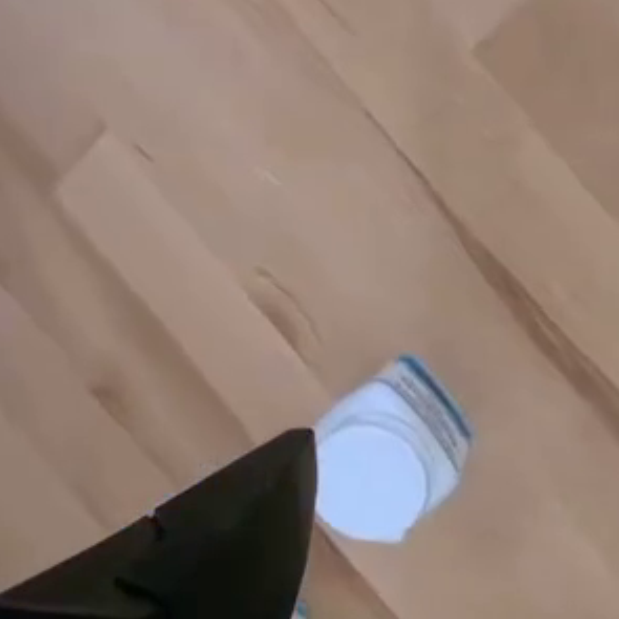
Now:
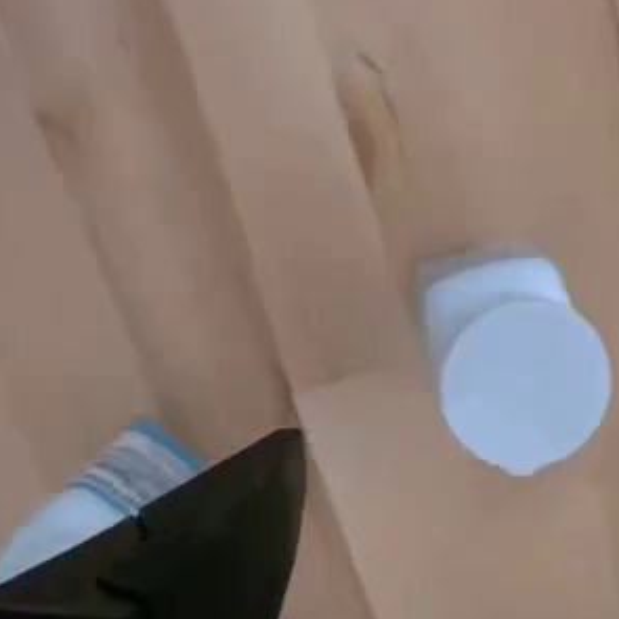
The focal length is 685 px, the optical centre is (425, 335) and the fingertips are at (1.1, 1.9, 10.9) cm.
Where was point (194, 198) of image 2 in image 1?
[199, 406]
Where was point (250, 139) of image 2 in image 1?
[216, 354]
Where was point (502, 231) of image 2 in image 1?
[398, 345]
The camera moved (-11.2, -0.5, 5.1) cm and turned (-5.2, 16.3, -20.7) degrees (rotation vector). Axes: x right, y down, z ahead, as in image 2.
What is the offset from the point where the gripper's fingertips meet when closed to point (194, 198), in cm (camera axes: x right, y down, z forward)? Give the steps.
Same point in image 1: (199, 406)
Lens distortion: small
With the camera's turn undone = (199, 406) rotated by (5.2, -16.3, 20.7) degrees = (-44, 215)
Disparity in x = -44 − 194 = -238 px
Pixels from centre = -44 − 425 = -469 px
Depth = (focal length × move right − pixels from centre × move ahead) / disparity = (685 × (-11.2) − (-469) × 5.1) / (-238) = (-7672 − (-2391.9)) / (-238) = -5280.1 / (-238) = 22.2 cm
Right of the camera = (x − centre x) × depth / focal length = (194 − 425) × 22.2 / 685 = -7.5 cm
Down from the camera = (y − centre y) × depth / focal length = (198 − 335) × 22.2 / 685 = -4.4 cm
From the fingertips = (right, down, depth) − fingertips = (-7.5, -4.4, 22.2) − (1.1, 1.9, 10.9) = (-8.6, -6.3, 11.3) cm
Is that point where the fingertips would close? no
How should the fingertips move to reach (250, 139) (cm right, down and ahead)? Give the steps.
Same point in image 1: (216, 354)
Lens distortion: small
With the camera's turn undone = (216, 354) rotated by (5.2, -16.3, 20.7) degrees = (-2, 166)
Disparity in x = -2 − 250 = -252 px
Pixels from centre = -2 − 425 = -427 px
Depth = (focal length × move right − pixels from centre × move ahead) / disparity = (685 × (-11.2) − (-427) × 5.1) / (-252) = (-7672 − (-2177.7)) / (-252) = -5494.3 / (-252) = 21.8 cm
Right of the camera = (x − centre x) × depth / focal length = (250 − 425) × 21.8 / 685 = -5.6 cm
Down from the camera = (y − centre y) × depth / focal length = (139 − 335) × 21.8 / 685 = -6.2 cm
From the fingertips = (right, down, depth) − fingertips = (-5.6, -6.2, 21.8) − (1.1, 1.9, 10.9) = (-6.7, -8.1, 10.9) cm
Is that point where the fingertips would close? no
